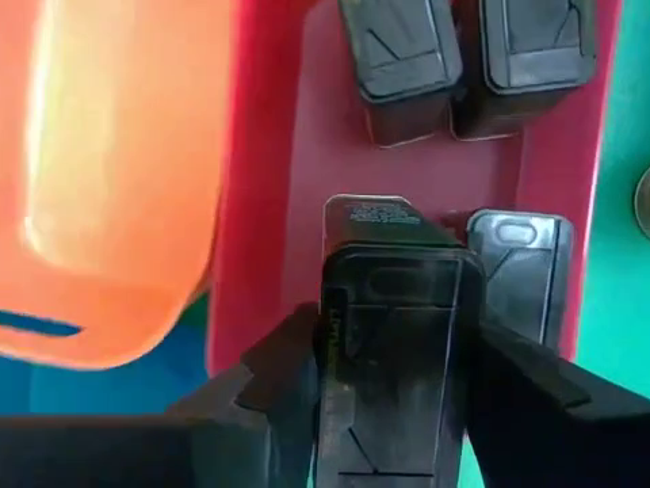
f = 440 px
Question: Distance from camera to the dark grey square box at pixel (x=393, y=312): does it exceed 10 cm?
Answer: no

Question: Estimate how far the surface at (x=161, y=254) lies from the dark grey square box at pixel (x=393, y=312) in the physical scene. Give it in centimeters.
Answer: 17.6 cm

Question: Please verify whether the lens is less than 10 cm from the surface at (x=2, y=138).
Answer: no

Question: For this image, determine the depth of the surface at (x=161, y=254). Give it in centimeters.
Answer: 22.9 cm

